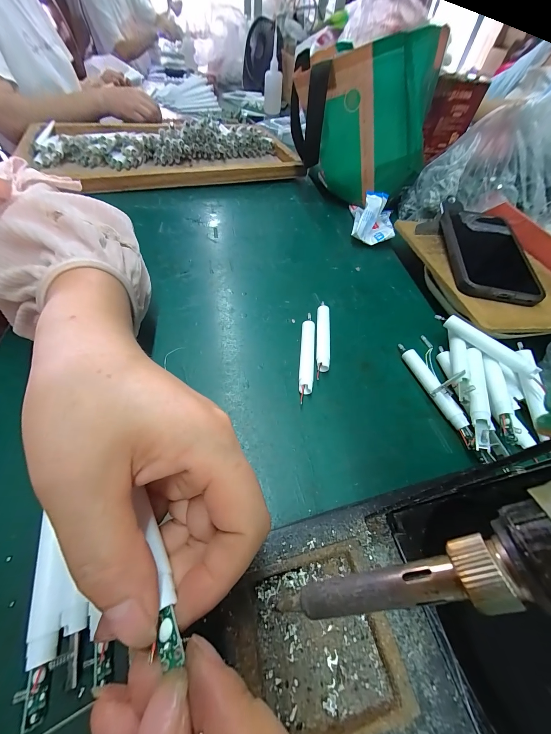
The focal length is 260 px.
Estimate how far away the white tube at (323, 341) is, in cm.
25.7
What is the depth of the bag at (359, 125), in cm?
38.4
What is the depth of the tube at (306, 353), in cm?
24.4
